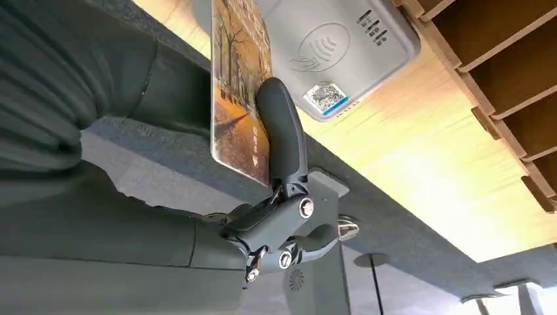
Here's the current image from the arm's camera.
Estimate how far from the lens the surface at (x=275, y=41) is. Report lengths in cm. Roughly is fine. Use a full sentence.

The surface at (x=275, y=41) lies at roughly 17 cm from the camera.

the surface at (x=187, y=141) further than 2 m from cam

Nope

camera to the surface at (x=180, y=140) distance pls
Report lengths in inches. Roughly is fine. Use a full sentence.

The surface at (x=180, y=140) sits 55 in from the camera.

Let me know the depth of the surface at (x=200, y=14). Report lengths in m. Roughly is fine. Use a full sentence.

The range from the camera to the surface at (x=200, y=14) is 0.19 m.

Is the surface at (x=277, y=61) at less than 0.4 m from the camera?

Yep

